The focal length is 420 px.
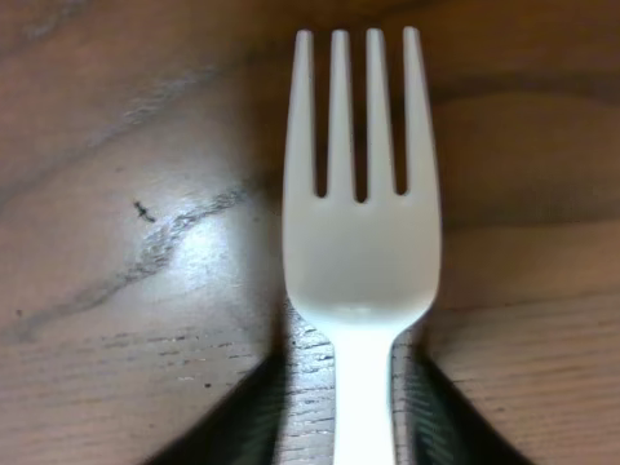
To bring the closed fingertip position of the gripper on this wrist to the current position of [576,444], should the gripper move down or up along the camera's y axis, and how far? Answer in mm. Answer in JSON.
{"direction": "down", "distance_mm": 22}

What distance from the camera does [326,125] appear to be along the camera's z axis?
0.066 meters

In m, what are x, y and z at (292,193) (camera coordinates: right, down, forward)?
(-0.003, -0.006, 0.067)

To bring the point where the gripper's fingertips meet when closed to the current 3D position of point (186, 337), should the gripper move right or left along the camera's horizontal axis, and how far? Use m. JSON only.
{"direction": "left", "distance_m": 0.035}

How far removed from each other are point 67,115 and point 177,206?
0.022 metres

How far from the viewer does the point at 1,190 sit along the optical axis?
7.9 centimetres

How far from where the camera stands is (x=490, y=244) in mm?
77

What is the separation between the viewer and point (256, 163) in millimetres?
72

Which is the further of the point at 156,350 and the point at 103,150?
the point at 156,350

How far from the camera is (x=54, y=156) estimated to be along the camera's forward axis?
0.075 metres

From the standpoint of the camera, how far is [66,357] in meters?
0.099

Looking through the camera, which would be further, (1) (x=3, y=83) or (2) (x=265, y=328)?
(2) (x=265, y=328)

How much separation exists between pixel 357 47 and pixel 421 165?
20mm

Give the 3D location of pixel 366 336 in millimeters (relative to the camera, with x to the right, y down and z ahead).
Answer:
(10, 18, 73)

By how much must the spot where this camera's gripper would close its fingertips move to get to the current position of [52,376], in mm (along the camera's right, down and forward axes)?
(-68, -1, 8)

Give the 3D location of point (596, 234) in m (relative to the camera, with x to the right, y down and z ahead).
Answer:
(0.054, 0.000, 0.074)

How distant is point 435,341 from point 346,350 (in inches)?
0.89

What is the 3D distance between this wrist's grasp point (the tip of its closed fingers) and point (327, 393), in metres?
0.008

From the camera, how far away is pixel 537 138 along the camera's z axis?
66mm

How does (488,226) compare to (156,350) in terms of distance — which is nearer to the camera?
(488,226)

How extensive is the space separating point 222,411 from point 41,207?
49mm

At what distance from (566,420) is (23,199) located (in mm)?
129

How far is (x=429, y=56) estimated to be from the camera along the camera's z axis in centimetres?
6.2

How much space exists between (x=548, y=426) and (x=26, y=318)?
125 millimetres

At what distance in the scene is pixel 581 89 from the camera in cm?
6.2
